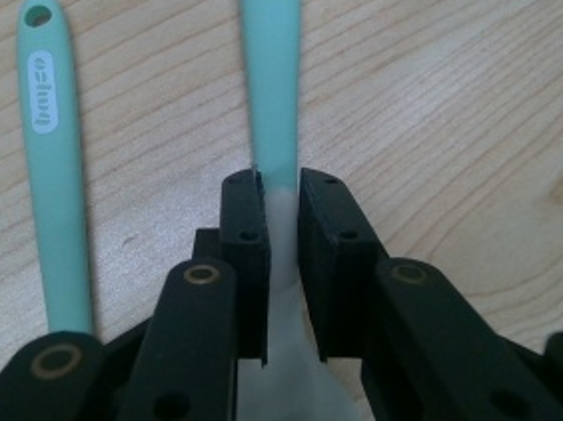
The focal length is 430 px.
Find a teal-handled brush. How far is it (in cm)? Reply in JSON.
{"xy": [44, 44], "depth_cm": 12.0}
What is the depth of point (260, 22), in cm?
12.2
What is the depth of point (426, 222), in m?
0.114
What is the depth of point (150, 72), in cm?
12.6
